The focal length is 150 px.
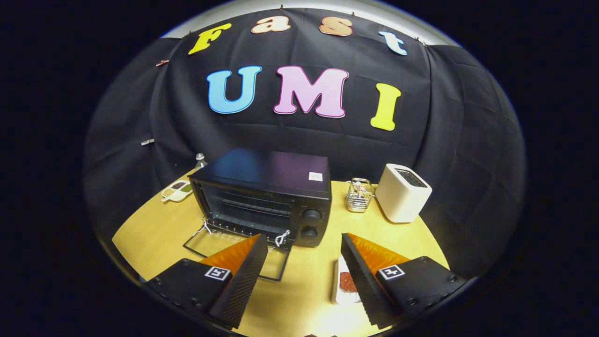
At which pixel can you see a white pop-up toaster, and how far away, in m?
(402, 192), 0.407 m

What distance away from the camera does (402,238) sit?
14.79 inches

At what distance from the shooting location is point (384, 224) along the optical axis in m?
0.446

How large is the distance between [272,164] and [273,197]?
136 mm

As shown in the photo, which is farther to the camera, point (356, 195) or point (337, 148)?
point (337, 148)

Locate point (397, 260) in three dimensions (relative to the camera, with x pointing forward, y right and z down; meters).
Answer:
(0.076, 0.065, 0.069)

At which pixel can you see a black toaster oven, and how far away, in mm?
(266,194), 280 mm

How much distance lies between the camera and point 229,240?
34.3 centimetres

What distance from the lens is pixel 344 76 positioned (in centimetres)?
61.3

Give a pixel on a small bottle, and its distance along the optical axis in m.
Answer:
[200,160], 0.445 m

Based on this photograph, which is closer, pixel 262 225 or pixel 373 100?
pixel 262 225

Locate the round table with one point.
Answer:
(304, 299)

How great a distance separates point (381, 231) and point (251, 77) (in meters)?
0.967

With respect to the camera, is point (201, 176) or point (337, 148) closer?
point (201, 176)

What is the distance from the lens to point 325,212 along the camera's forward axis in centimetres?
28.9

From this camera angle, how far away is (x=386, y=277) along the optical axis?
0.056 m

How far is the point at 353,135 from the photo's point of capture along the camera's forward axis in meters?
0.762

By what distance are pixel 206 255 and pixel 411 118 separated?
1.176 metres

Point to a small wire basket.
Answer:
[359,196]

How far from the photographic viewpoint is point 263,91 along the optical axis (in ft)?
2.153

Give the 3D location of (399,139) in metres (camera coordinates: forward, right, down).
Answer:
(0.767, 0.571, -0.243)

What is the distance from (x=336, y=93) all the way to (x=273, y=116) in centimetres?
35.1
